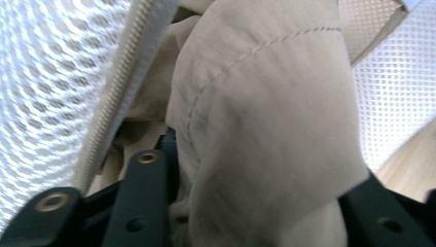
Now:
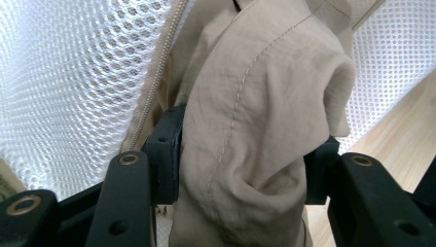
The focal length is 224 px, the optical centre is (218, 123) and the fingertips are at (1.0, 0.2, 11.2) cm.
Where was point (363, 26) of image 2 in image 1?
[362, 63]
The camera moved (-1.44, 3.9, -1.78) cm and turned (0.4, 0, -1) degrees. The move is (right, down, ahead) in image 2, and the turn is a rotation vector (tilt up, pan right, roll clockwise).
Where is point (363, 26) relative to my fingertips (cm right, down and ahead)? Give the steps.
In image 1: (362, 63)
Lens distortion: small
Without the rotation = (362, 63) rotated by (-0.4, 0, 1) degrees = (363, 67)
Disparity in y = 67 - 26 = 41 px
Pixels from centre = 67 - 123 = -56 px
Depth = (focal length * move down - pixels from centre * move ahead) / disparity = (224 * 3.9 - (-56) * (-1.78)) / 41 = (873.6 - 99.68) / 41 = 773.92 / 41 = 18.9 cm
Right of the camera ~ 12.4 cm
Down from the camera ~ -8.3 cm
Offset = (right, down, depth) - fingertips = (12.4, -8.3, 18.9) - (1.0, 0.2, 11.2) = (11.4, -8.5, 7.7) cm
Would the fingertips close on that exact spot? no
